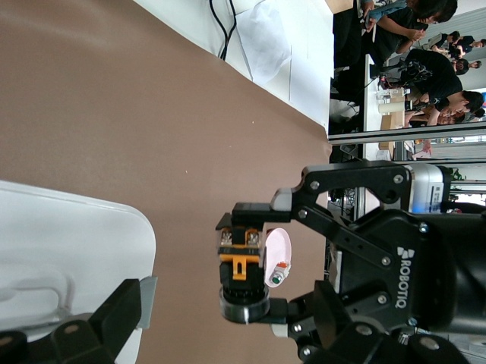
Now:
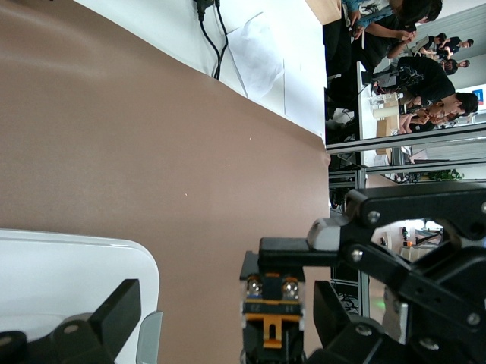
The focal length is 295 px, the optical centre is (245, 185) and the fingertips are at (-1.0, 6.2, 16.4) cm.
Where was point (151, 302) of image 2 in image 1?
[147, 266]
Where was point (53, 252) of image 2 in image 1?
[56, 209]
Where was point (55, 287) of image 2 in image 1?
[58, 241]
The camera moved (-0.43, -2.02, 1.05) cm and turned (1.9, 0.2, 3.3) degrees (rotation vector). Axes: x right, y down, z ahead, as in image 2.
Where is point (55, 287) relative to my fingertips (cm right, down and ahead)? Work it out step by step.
Match in image 1: (58, 241)
Lens distortion: small
Corrected for the turn = (58, 241) rotated by (-1.9, -0.2, -3.3) degrees = (59, 262)
Parallax in y = 262 - 287 = -25 px
Pixels from centre = 262 - 185 = 77 px
Depth = (focal length * move down - pixels from centre * move ahead) / parallax = (295 * (-2.02) - 77 * 1.05) / (-25) = (-595.9 - 80.85) / (-25) = -676.75 / (-25) = 27.1 cm
Right of the camera ~ -17.6 cm
Down from the camera ~ 9.5 cm
Offset = (right, down, depth) - fingertips = (-17.6, 9.5, 27.1) - (-1.0, 6.2, 16.4) = (-16.6, 3.3, 10.7) cm
Between the fingers? no
